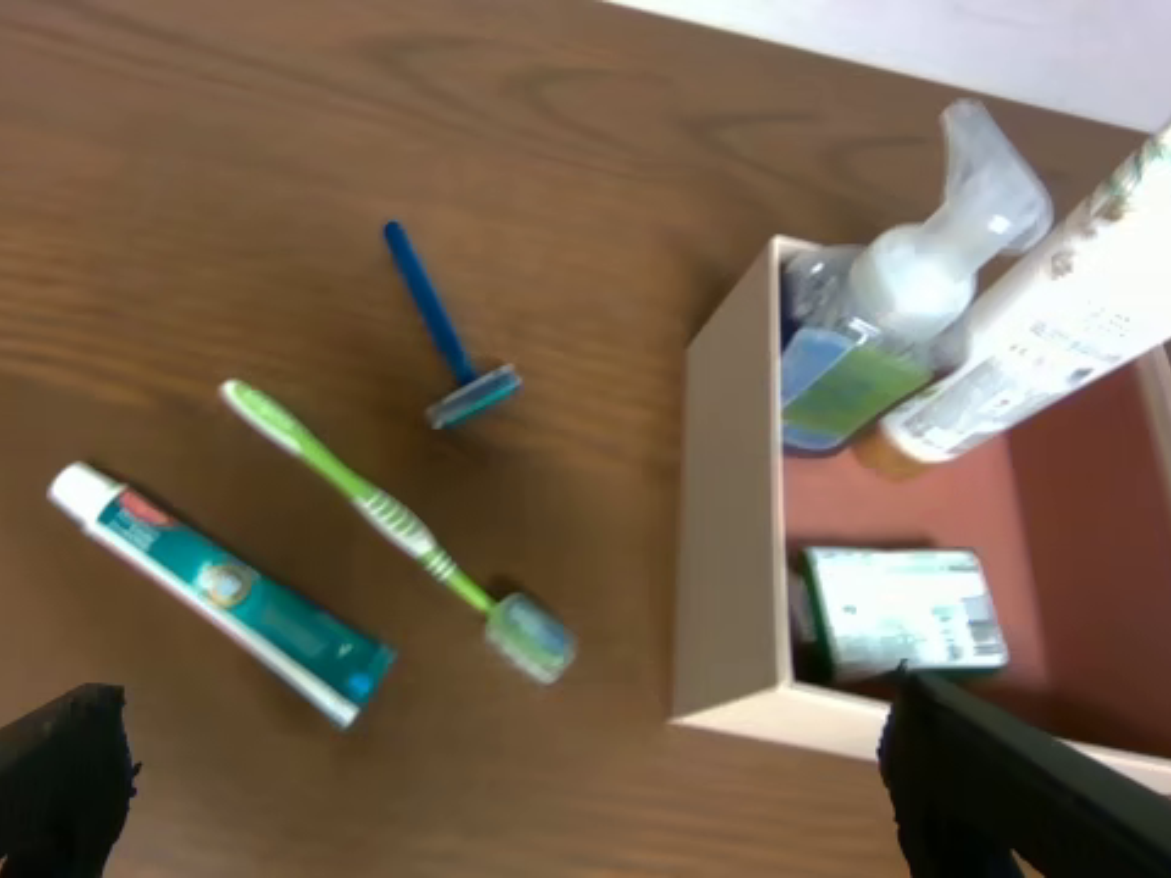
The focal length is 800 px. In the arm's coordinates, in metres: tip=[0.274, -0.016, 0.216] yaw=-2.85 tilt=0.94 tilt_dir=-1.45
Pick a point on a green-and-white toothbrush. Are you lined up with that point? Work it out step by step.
Green-and-white toothbrush: pixel (525, 632)
Spot straight below the gripper: (351, 800)
Error right in the image ≈ 0.061 m
Error up in the image ≈ 0.060 m
Image right, in the arm's axes = (cos(yaw), sin(yaw)) = (cos(-2.85), sin(-2.85)) = (-0.958, -0.287)
Image up, in the arm's axes = (-sin(yaw), cos(yaw)) = (0.287, -0.958)
Move = error right × image right + error up × image up = 0.061 × (-0.958, -0.287) + 0.060 × (0.287, -0.958) = (-0.041, -0.075) m
New position = tip + move = (0.274, -0.016) + (-0.041, -0.075) = (0.233, -0.091) m
Length of the move = √((-0.041)² + (-0.075)²) = 0.085 m
Lined up (within 0.02 m)? 0.085 ≥ 0.02, so no
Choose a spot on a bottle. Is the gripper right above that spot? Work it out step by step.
Bottle: pixel (879, 296)
Spot straight below the gripper: (351, 800)
Error right in the image ≈ 0.172 m
Error up in the image ≈ 0.170 m
Image right, in the arm's axes = (cos(yaw), sin(yaw)) = (cos(-2.85), sin(-2.85)) = (-0.958, -0.287)
Image up, in the arm's axes = (-sin(yaw), cos(yaw)) = (0.287, -0.958)
Move = error right × image right + error up × image up = 0.172 × (-0.958, -0.287) + 0.170 × (0.287, -0.958) = (-0.116, -0.212) m
New position = tip + move = (0.274, -0.016) + (-0.116, -0.212) = (0.158, -0.228) m
Length of the move = √((-0.116)² + (-0.212)²) = 0.242 m
Lined up (within 0.02 m)? 0.242 ≥ 0.02, so no
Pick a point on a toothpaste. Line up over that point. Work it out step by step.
Toothpaste: pixel (315, 649)
Spot straight below the gripper: (351, 800)
Error right in the image ≈ -0.018 m
Error up in the image ≈ 0.051 m
Image right, in the arm's axes = (cos(yaw), sin(yaw)) = (cos(-2.85), sin(-2.85)) = (-0.958, -0.287)
Image up, in the arm's axes = (-sin(yaw), cos(yaw)) = (0.287, -0.958)
Move = error right × image right + error up × image up = -0.018 × (-0.958, -0.287) + 0.051 × (0.287, -0.958) = (0.032, -0.044) m
New position = tip + move = (0.274, -0.016) + (0.032, -0.044) = (0.306, -0.060) m
Length of the move = √(0.032² + (-0.044)²) = 0.054 m
Lined up already (within 0.02 m)? 0.054 ≥ 0.02, so no
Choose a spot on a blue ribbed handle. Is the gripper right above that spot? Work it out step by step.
Blue ribbed handle: pixel (406, 259)
Spot straight below the gripper: (351, 800)
Error right in the image ≈ 0.005 m
Error up in the image ≈ 0.243 m
Image right, in the arm's axes = (cos(yaw), sin(yaw)) = (cos(-2.85), sin(-2.85)) = (-0.958, -0.287)
Image up, in the arm's axes = (-sin(yaw), cos(yaw)) = (0.287, -0.958)
Move = error right × image right + error up × image up = 0.005 × (-0.958, -0.287) + 0.243 × (0.287, -0.958) = (0.065, -0.234) m
New position = tip + move = (0.274, -0.016) + (0.065, -0.234) = (0.339, -0.250) m
Length of the move = √(0.065² + (-0.234)²) = 0.243 m
Lined up (within 0.02 m)? 0.243 ≥ 0.02, so no
